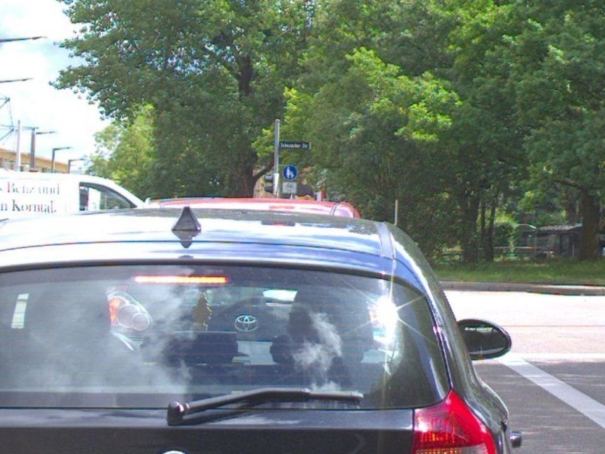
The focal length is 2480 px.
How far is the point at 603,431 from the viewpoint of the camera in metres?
15.9

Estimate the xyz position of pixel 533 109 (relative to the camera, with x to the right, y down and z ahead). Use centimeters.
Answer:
(595, -299, 6382)

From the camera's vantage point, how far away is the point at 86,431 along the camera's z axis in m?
5.35

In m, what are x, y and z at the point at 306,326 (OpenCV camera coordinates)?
(0.01, 0.26, 6.56)

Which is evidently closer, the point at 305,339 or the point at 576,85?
the point at 305,339

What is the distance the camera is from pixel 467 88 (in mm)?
64509

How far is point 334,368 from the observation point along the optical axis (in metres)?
5.90

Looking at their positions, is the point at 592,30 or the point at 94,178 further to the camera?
the point at 592,30

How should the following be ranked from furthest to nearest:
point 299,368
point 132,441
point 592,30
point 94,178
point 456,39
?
point 456,39, point 592,30, point 94,178, point 299,368, point 132,441

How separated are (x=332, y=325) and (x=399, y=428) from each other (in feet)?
4.52

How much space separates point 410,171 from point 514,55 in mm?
8106

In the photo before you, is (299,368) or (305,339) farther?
(305,339)

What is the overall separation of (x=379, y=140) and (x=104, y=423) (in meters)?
61.6

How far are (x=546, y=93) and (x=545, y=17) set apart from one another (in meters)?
3.86

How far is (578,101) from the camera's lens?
61487 mm

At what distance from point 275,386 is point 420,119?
206 feet

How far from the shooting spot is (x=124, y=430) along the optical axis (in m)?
5.30

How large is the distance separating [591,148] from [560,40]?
195 inches

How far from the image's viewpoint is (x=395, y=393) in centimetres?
583

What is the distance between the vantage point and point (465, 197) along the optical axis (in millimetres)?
71400

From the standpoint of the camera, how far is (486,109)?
63.5 m

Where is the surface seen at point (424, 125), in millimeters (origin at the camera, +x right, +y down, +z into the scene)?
(3379, -2819, 68951)

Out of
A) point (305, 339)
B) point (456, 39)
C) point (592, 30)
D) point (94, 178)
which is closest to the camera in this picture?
point (305, 339)
